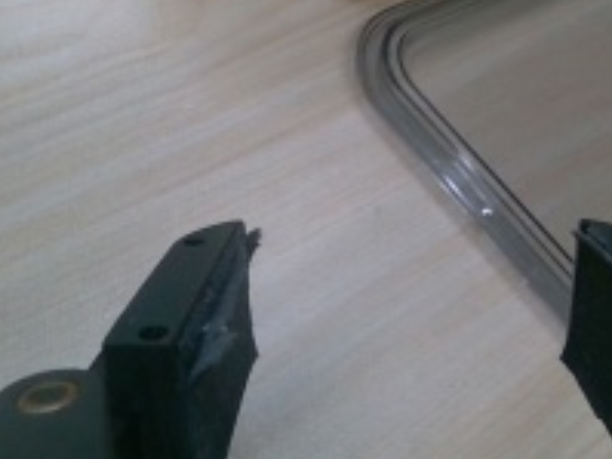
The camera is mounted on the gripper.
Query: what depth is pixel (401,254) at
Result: The distance between the lens and pixel (401,254) is 16.7cm.
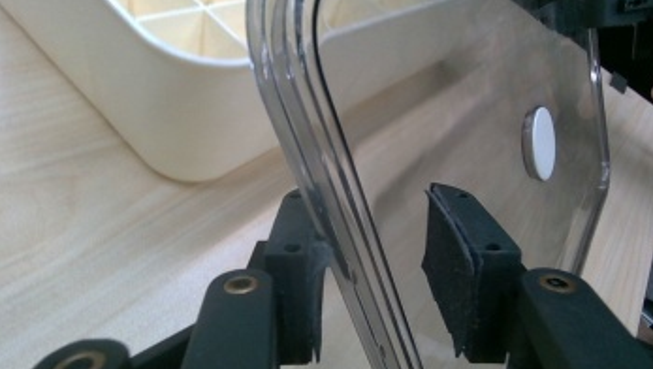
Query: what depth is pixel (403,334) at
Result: The distance between the lens and pixel (403,334) is 8.7cm.
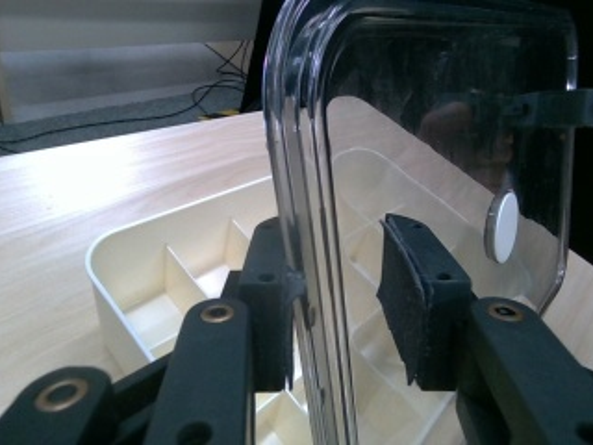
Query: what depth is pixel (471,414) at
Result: The distance between the lens and pixel (471,414) is 6.7cm.
